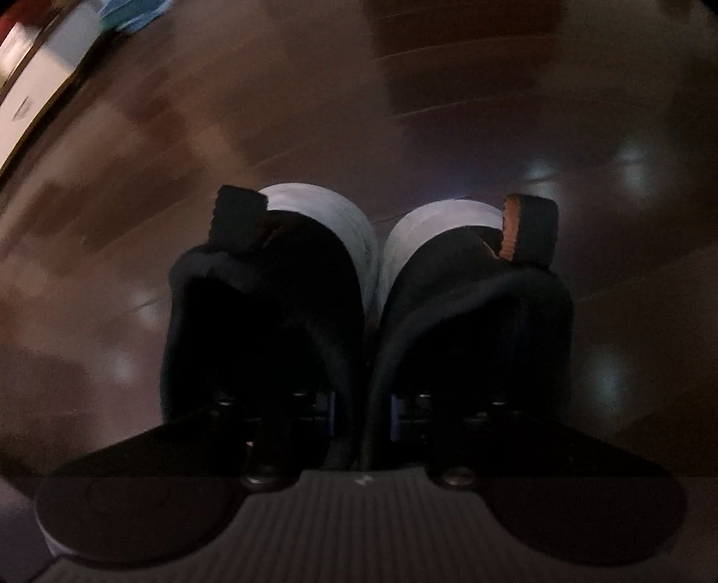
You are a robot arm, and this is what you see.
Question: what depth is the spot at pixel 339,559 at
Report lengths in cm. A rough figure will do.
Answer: 4

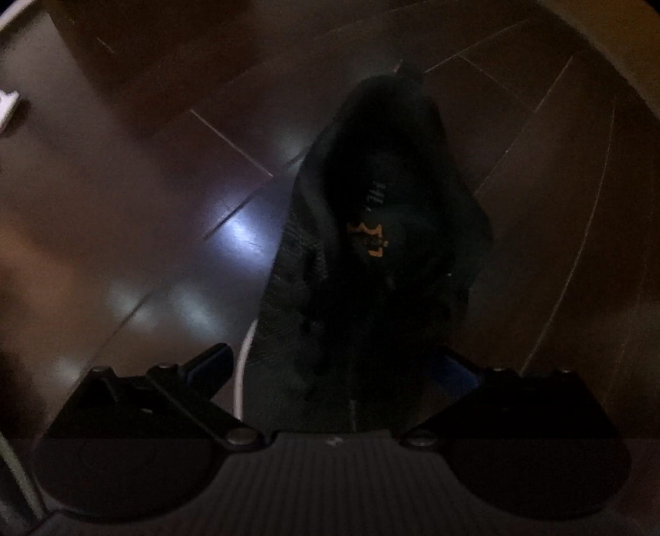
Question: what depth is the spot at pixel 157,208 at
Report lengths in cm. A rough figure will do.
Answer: 22

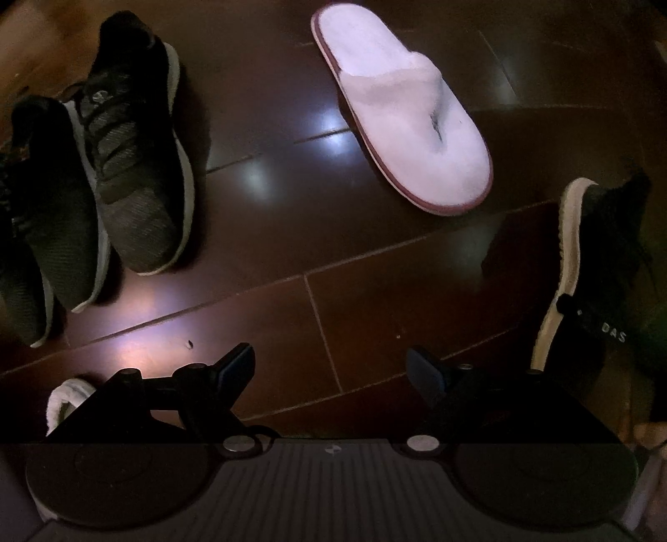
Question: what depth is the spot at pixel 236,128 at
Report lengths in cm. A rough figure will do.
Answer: 27

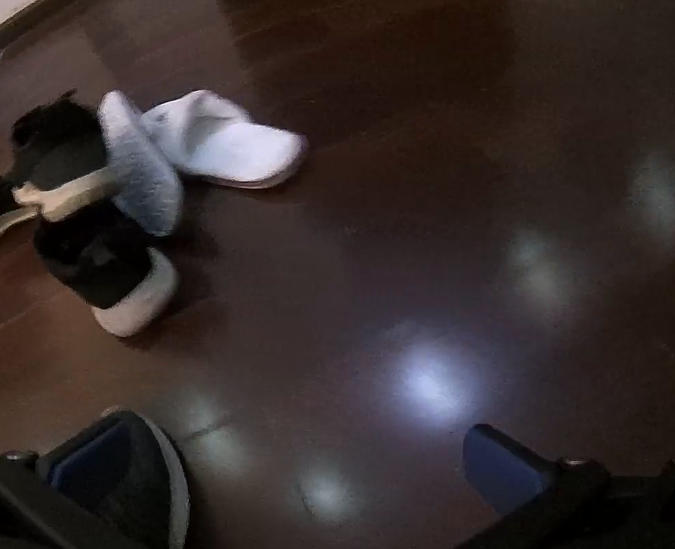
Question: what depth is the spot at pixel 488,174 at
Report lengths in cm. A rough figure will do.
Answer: 47

